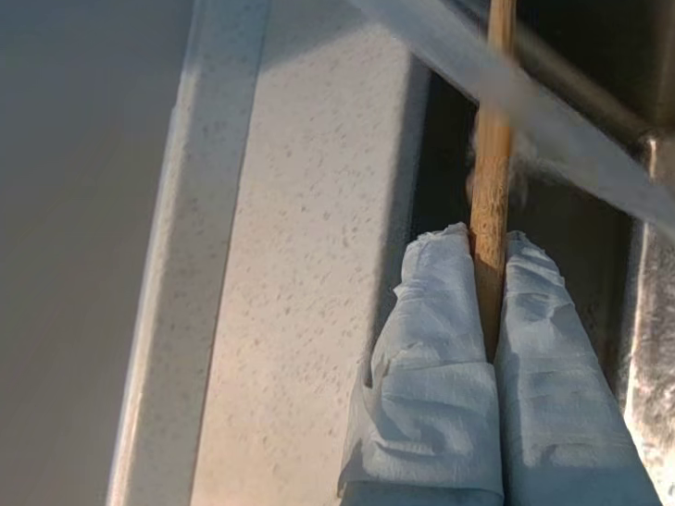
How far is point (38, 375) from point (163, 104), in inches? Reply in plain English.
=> Measured in 3D, the distance from point (38, 375) to point (163, 104) is 7.3in.
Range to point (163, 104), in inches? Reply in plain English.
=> The scene depth at point (163, 104) is 16.3in.
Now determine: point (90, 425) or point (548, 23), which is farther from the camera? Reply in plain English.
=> Of point (90, 425) and point (548, 23), the more remote from the camera is point (90, 425).
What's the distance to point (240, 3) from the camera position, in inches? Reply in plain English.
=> Point (240, 3) sits 16.8in from the camera.
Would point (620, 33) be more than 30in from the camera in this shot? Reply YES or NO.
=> NO.
